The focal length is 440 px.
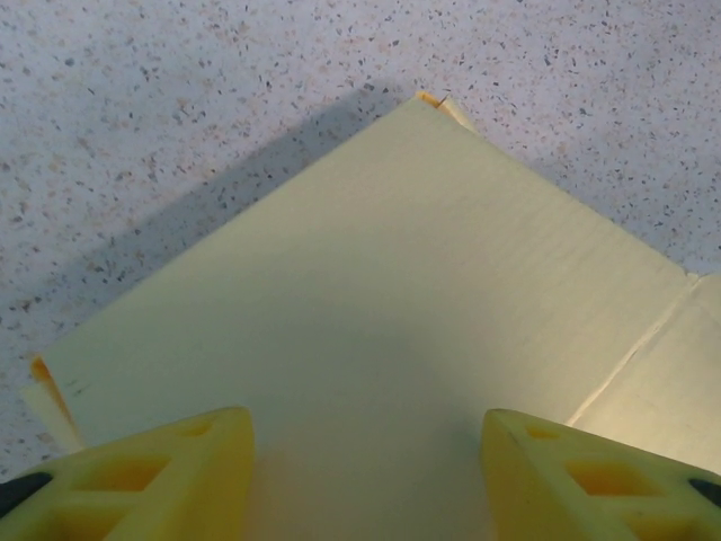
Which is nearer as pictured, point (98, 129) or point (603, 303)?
point (603, 303)

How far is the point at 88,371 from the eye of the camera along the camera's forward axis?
106 millimetres

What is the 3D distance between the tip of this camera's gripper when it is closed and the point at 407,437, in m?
0.013

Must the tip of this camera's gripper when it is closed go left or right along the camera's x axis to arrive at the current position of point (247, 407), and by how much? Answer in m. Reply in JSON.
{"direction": "left", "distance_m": 0.028}

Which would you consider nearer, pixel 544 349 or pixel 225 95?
pixel 544 349

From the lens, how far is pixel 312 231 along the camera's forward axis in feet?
0.410

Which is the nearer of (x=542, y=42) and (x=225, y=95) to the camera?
(x=225, y=95)

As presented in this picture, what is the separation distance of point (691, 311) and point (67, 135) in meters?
0.216

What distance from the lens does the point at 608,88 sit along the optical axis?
22.8cm

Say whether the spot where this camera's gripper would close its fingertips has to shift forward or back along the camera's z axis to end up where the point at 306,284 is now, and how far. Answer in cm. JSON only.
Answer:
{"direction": "forward", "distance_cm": 2.4}

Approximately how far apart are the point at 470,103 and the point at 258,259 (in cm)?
14.1

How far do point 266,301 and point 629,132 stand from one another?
21.3cm

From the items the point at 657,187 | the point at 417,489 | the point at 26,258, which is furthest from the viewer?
the point at 657,187

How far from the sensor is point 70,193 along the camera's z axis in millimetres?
163

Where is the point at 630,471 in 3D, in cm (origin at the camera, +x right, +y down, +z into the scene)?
(4.1, 3.1, 6.6)

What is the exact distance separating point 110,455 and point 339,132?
154 mm

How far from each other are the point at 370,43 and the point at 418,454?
0.591 ft

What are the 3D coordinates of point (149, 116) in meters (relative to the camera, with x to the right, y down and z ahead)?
(-0.085, -0.061, 0.174)

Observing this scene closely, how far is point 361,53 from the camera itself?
0.201 meters

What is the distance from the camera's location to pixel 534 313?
11.4 centimetres

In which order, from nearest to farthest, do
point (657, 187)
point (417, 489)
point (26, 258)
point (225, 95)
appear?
point (417, 489)
point (26, 258)
point (225, 95)
point (657, 187)

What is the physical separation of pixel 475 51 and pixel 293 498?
211mm

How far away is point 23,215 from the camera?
0.158 m

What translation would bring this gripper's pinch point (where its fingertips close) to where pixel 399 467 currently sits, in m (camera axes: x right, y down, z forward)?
(0.007, 0.010, 0.004)

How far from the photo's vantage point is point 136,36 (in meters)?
0.180

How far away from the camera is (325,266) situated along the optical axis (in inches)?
4.72

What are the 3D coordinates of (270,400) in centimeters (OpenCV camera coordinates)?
(-2.1, 3.1, 10.3)
